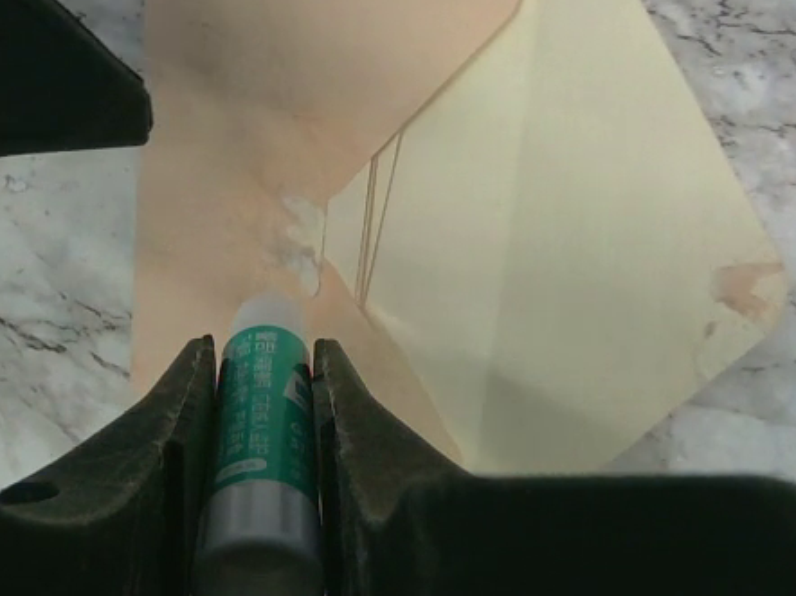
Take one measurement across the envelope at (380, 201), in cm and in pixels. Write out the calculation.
Physical size: about 16.8 cm
Edge pixels: (139, 201), (748, 201)
Size in the image = 748 - 139 = 609 px
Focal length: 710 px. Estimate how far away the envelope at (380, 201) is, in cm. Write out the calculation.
Distance from the camera = focal length * physical size / size in the image = 710 * 16.8 / 609 = 19.6 cm
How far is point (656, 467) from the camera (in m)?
0.19
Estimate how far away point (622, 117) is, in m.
0.18
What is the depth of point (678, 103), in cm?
17.1
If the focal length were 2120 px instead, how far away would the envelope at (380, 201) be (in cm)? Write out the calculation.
Distance from the camera = focal length * physical size / size in the image = 2120 * 16.8 / 609 = 58.5 cm
